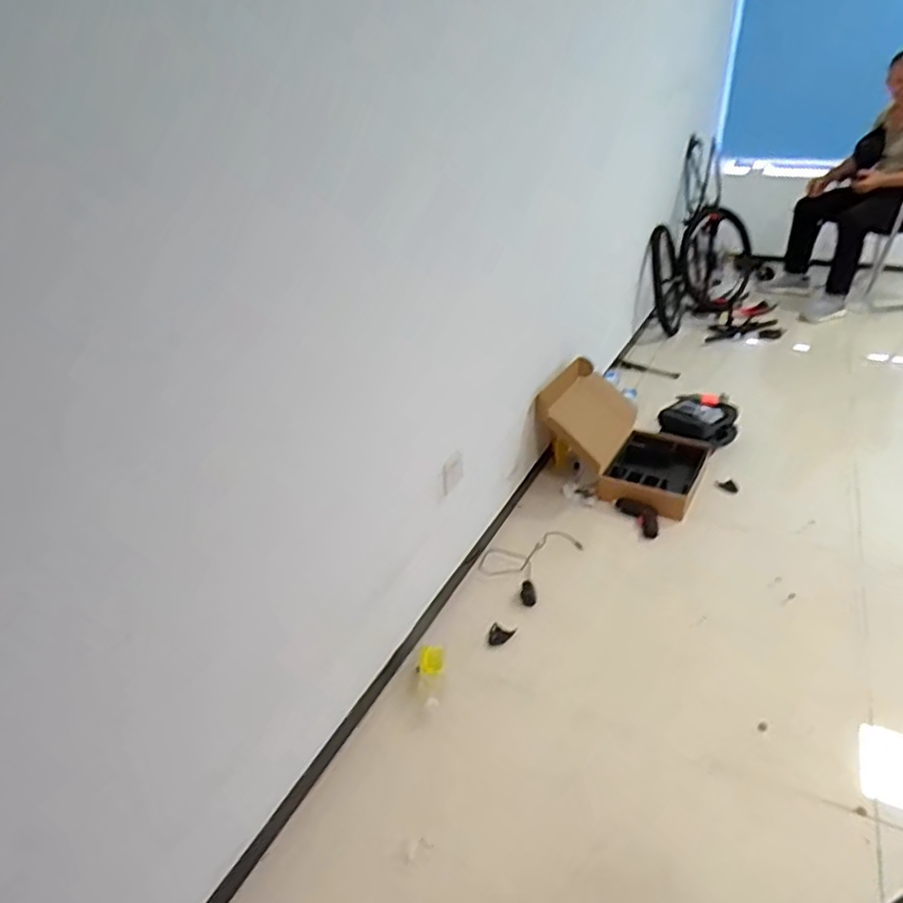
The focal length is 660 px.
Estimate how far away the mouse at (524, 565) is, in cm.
176.6
